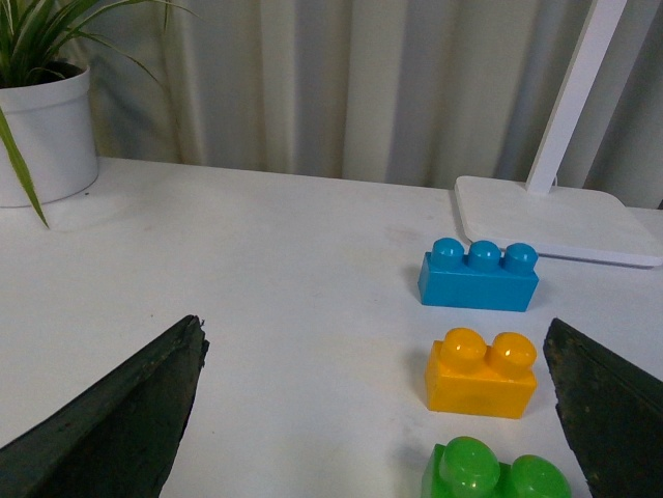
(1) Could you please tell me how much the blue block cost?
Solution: I can't tell from the photo
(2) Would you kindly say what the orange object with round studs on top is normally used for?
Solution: Building things in play
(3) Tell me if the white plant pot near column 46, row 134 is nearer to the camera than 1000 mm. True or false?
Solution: true
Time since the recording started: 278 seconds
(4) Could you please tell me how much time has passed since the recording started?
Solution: 278 seconds
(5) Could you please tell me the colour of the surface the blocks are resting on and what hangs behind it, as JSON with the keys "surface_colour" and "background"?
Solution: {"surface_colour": "white", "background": "curtain"}
